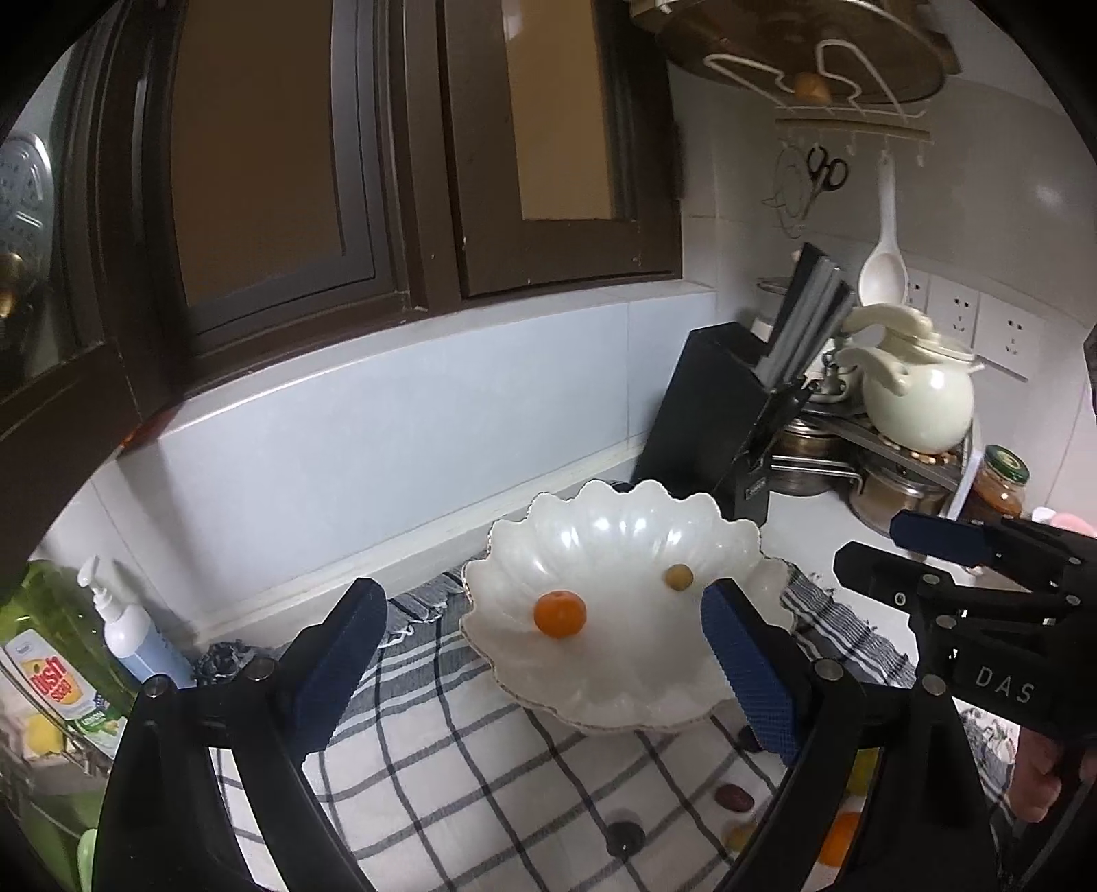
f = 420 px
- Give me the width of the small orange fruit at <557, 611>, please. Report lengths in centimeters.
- 4.5 cm
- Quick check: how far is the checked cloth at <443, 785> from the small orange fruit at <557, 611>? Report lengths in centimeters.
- 17.7 cm
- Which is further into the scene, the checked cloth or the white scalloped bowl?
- the white scalloped bowl
